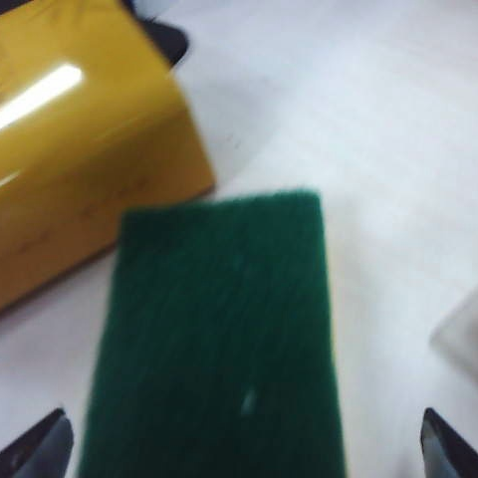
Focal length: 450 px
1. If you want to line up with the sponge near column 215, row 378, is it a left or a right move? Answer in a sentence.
That's left.
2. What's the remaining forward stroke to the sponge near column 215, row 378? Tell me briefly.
20 mm along the approach axis.
